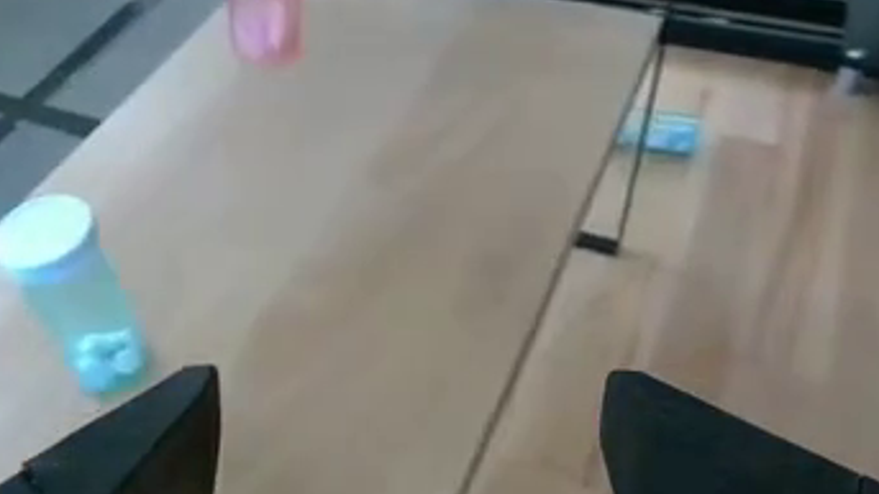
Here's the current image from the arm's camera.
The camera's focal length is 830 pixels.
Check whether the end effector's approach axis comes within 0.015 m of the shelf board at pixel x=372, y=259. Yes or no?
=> no
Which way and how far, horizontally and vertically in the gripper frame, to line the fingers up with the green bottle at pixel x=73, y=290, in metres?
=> 0.084 m to the left; 0.026 m down
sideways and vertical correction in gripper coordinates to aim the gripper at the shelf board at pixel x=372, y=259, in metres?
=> 0.004 m to the left; 0.037 m down
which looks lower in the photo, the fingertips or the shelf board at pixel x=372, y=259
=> the fingertips
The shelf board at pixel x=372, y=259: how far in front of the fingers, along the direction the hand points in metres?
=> around 0.165 m
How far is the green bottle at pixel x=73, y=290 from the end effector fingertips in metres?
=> around 0.140 m
